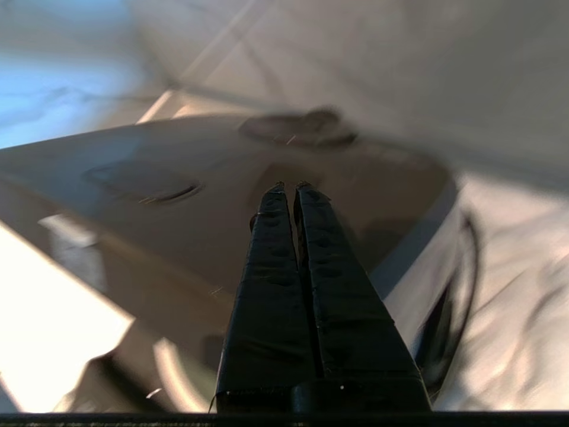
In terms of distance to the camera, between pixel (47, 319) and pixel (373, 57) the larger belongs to pixel (47, 319).
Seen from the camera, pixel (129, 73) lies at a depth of 28.7in.
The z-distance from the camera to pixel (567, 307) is 14.6in.
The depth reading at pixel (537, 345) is 14.5in.
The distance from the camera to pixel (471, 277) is 16.7in.
